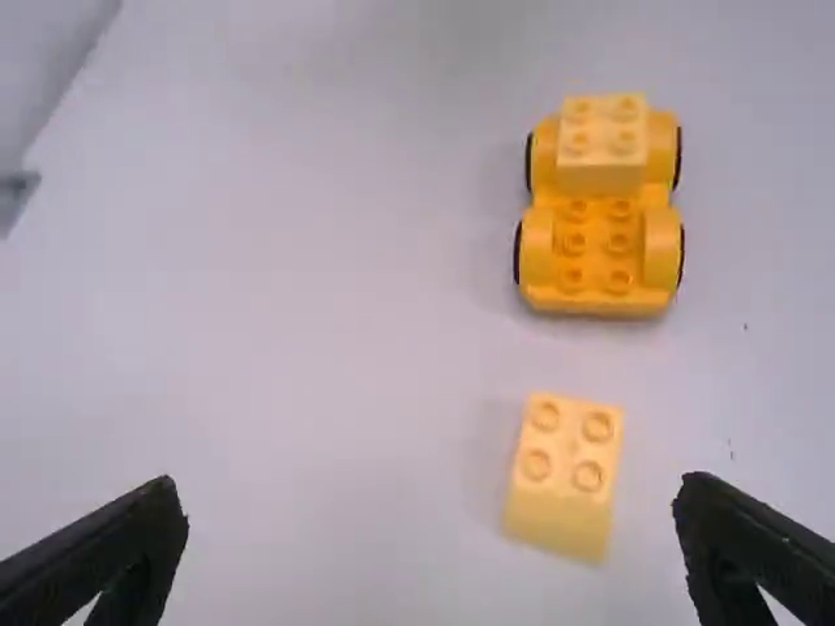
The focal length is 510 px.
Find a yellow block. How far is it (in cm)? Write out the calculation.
Position in the image: (557, 509)
Endpoints: (552, 550), (578, 401)
Span in the image = √((578 - 552)² + (550 - 401)²) = 151 px
Physical span ≈ 5.0 cm
Distance = focal length × physical span / span in the image = 510 × 5.0 / 151 = 16.9 cm
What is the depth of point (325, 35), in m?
0.330
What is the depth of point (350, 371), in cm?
21.9
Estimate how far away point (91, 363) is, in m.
0.258
